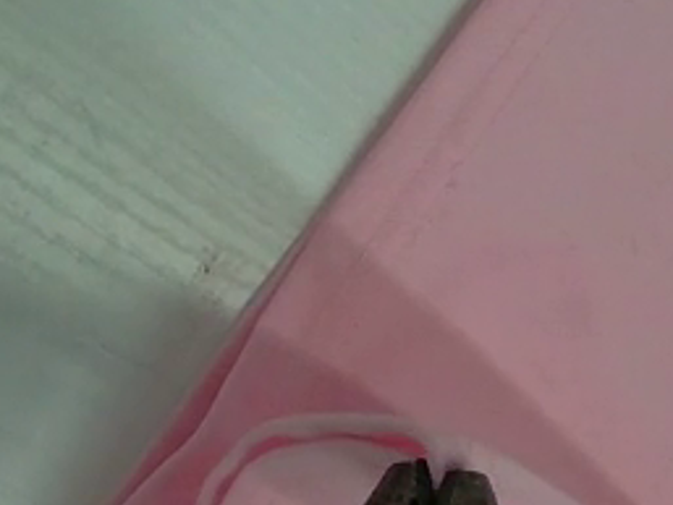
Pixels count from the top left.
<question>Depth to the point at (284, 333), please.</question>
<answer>about 20.6 centimeters</answer>
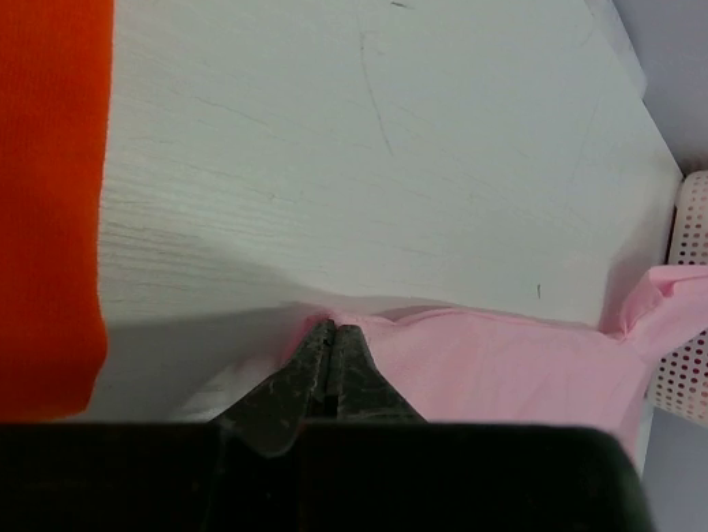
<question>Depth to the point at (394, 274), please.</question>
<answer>about 19.6 centimeters</answer>
